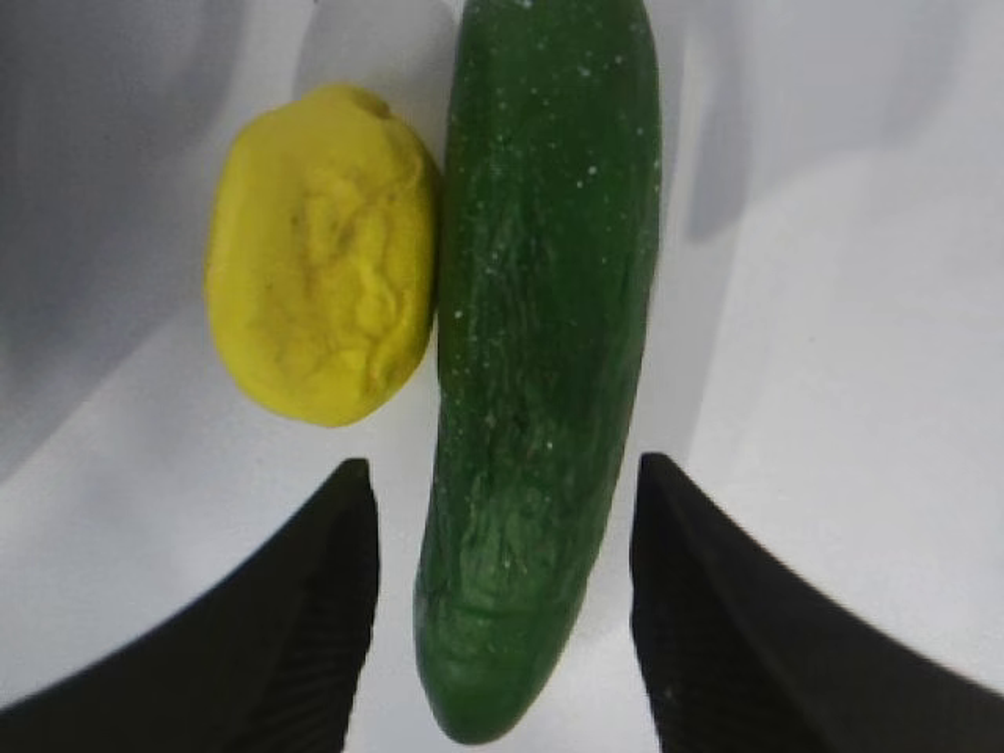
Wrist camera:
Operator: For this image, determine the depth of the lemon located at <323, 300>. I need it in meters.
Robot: 0.142 meters
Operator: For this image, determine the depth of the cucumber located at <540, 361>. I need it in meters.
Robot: 0.140 meters
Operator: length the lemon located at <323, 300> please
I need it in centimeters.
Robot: 6.7 centimeters
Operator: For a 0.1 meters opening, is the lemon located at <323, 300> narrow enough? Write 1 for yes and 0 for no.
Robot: 1
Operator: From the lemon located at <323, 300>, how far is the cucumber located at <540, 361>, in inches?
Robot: 1.6 inches
